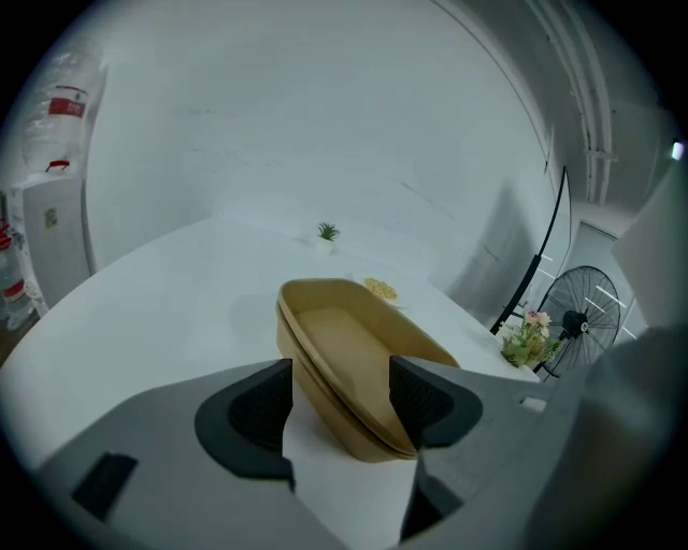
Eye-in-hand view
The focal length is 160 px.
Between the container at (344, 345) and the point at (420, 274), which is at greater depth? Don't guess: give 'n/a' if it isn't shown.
The point at (420, 274)

